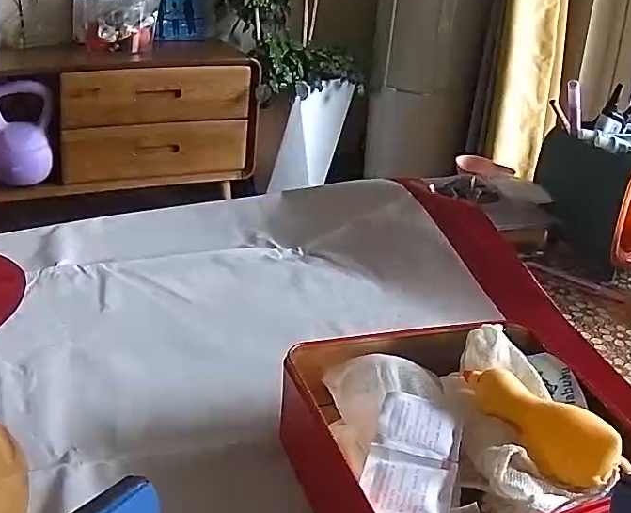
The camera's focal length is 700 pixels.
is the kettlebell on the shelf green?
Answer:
no, it's purple
Is the point seen at column 168, row 346 nearer to the point the photo was taken from than the yellow gourd-shaped soft toy seen at column 544, row 426? True or false?
Answer:
false
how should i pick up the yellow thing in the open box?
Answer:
grip it gently around its narrower part and lift it straight up, clear of the box's rim.
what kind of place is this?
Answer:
a sunlit room in a home
How far from the camera would you say point column 116, row 104 is? A rough figure will do. Spell it out.
Answer:
one hundred sixty-nine centimetres
